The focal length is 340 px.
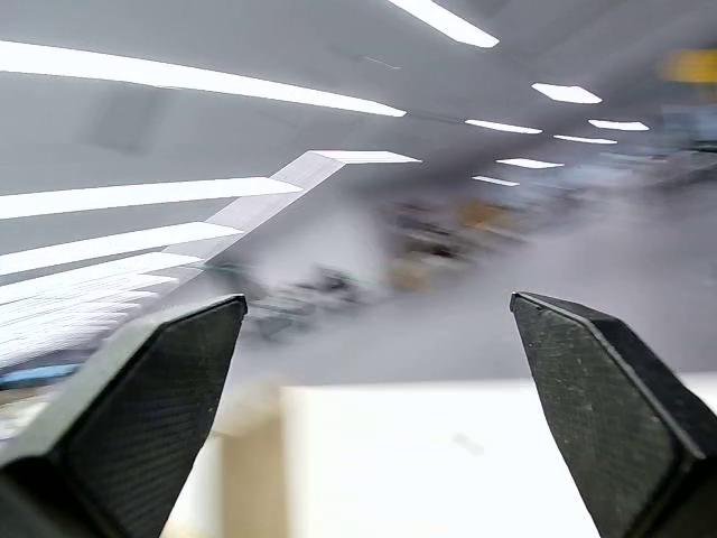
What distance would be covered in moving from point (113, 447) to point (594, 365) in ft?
0.278

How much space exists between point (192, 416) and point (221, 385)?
1.6cm

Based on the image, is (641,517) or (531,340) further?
(531,340)

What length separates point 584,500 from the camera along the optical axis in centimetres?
7.1

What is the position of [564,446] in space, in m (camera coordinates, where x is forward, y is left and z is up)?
(0.077, -0.043, -0.037)

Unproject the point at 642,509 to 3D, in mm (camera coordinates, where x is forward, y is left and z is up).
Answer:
(55, -44, -37)

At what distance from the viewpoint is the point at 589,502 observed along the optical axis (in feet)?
0.225

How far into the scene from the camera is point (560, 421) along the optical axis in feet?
0.256

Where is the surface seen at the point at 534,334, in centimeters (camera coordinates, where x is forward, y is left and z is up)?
(8.9, -4.2, -1.3)

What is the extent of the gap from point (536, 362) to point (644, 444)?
0.035 meters

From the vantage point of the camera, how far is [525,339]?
3.70 inches

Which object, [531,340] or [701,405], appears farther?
[531,340]

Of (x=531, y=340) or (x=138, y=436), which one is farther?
(x=531, y=340)

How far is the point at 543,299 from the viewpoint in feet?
0.283

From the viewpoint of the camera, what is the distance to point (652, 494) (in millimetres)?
53

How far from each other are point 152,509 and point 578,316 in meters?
0.090

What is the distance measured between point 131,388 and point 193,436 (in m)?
0.023

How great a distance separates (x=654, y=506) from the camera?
0.171ft

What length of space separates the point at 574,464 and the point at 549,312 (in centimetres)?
3.3

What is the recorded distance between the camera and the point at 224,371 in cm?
9.1

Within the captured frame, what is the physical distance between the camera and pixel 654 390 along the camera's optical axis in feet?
0.180
